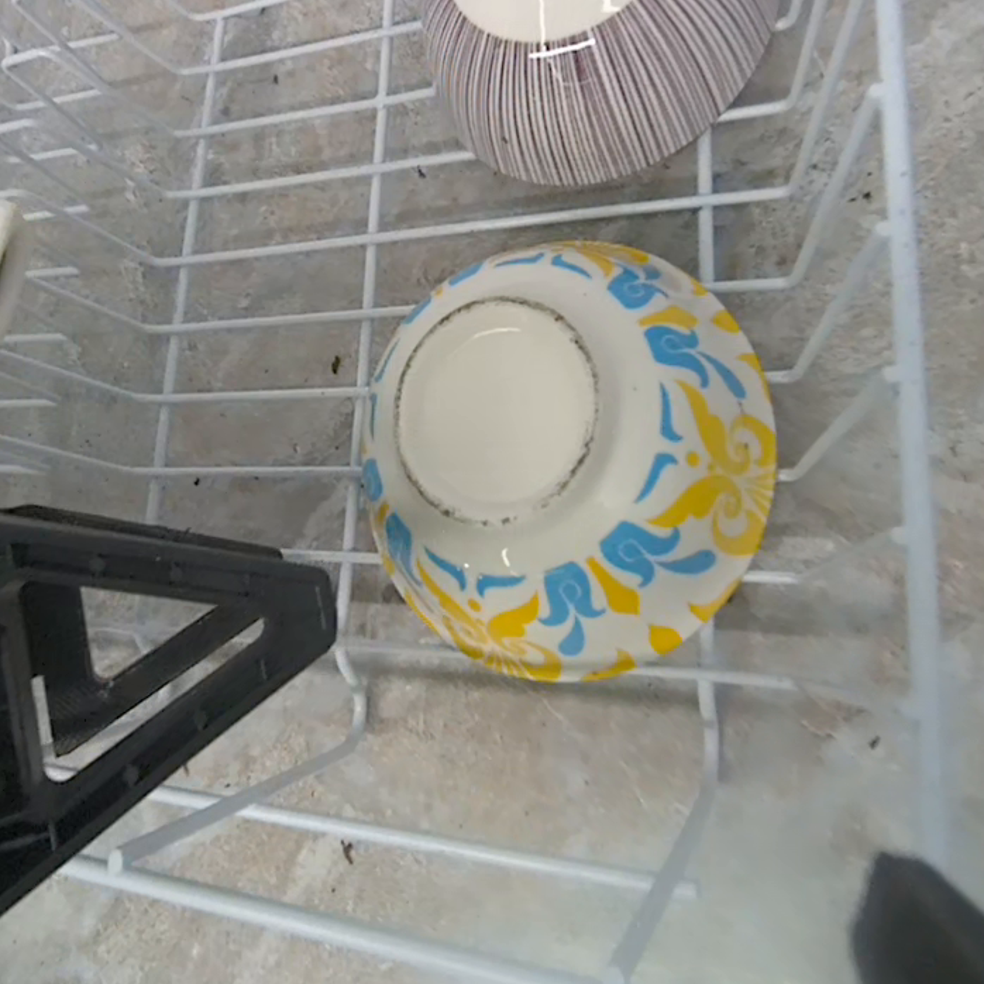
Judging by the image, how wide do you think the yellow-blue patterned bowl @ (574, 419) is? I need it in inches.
3.7 in

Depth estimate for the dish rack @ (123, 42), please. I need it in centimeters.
44.5 cm

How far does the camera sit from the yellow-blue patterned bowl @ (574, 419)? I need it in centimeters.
19.9 cm

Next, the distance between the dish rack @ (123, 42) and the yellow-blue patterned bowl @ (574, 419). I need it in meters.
0.335 m

